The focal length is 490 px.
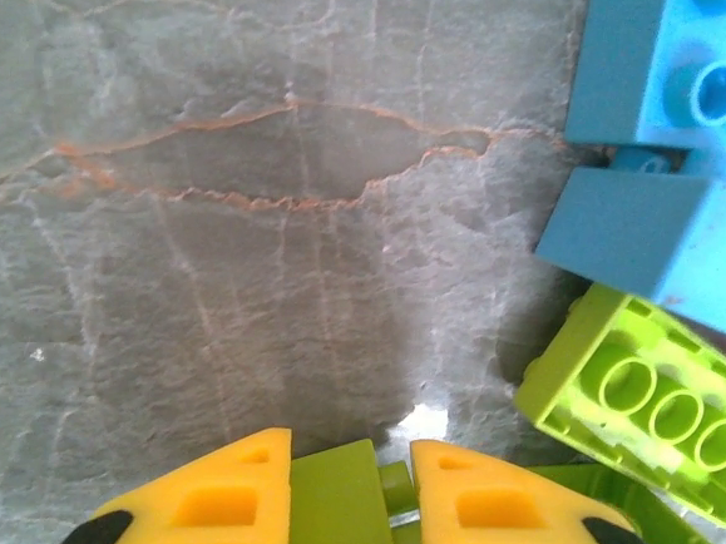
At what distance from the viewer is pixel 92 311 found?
0.273 feet

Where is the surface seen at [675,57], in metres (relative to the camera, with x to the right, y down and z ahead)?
(0.047, -0.032, 0.075)

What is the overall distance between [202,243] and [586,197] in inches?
2.73

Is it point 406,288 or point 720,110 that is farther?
point 406,288

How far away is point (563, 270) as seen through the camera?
10.3 cm

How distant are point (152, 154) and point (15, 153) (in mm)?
20

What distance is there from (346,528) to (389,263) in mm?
46

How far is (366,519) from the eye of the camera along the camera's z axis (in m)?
0.081

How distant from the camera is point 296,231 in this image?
0.088 m

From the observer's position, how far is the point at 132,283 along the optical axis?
0.084 meters

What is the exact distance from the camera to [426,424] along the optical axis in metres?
0.106

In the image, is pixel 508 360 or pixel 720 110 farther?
pixel 508 360

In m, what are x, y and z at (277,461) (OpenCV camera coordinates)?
(-0.014, 0.031, 0.079)

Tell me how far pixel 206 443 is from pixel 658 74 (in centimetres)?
10.0

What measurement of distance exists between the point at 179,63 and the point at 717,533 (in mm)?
176

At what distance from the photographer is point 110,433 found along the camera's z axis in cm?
9.0

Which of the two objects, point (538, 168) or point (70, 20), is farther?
point (538, 168)

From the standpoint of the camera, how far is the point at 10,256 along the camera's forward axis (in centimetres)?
7.8

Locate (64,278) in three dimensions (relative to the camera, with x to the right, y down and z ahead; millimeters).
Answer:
(-50, 1, 81)

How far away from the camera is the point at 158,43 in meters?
0.075

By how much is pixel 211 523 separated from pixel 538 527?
1.84 inches
